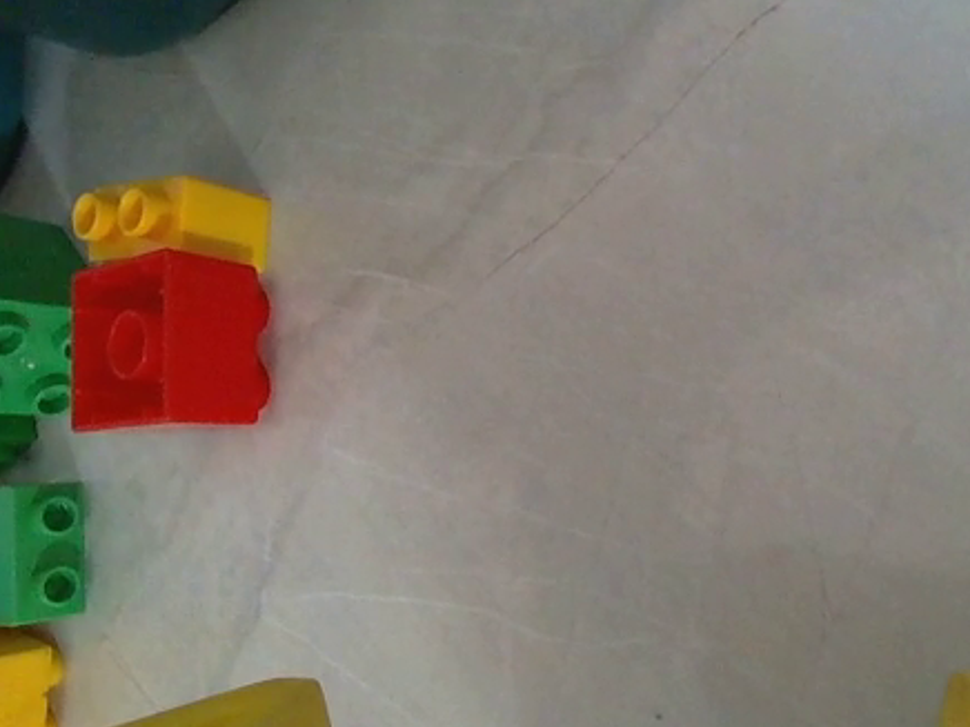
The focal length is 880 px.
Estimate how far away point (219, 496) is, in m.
0.18
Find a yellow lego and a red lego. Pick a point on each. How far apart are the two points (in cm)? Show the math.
Yellow lego: pixel (170, 212), depth ≈ 16.3 cm
Red lego: pixel (170, 321), depth ≈ 15.3 cm
Offset in the image plane ≈ 2.2 cm
Depth offset = 16.3 - 15.3 = 1.0 cm
Distance = sqrt(offset in the image plane^2 + depth offset^2) = sqrt(2.2^2 + 1.0^2) = 2.4 cm
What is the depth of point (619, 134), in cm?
13.6
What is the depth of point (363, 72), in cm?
16.6
